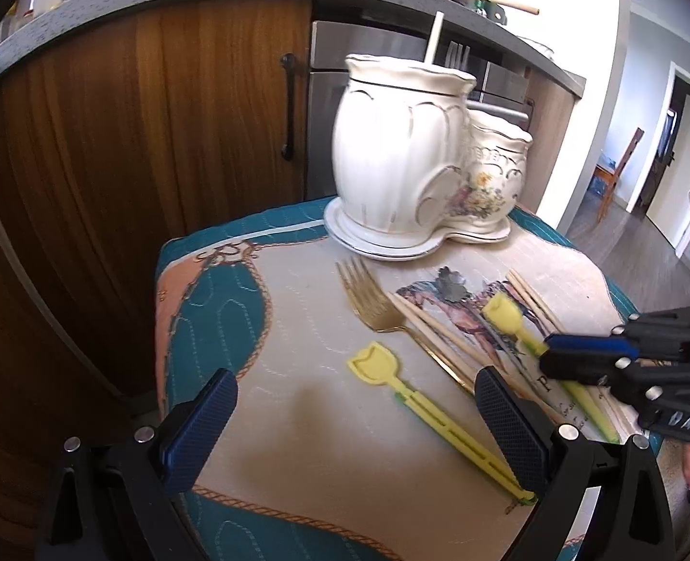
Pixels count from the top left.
With the white double ceramic utensil holder located at (405, 153) as zero, what's the depth of the quilted teal-bordered cloth located at (285, 312) in cm? Round it. Number only.
3
So how far away from us is the gold fork located at (367, 297) in this picture in cm? Round it. Number only.
21
Camera distance of the spot at (276, 330) in cm? Round it. Number only.
18
In this picture, how far from the camera is the spot at (415, 497) in cm? Round it. Number only.
11
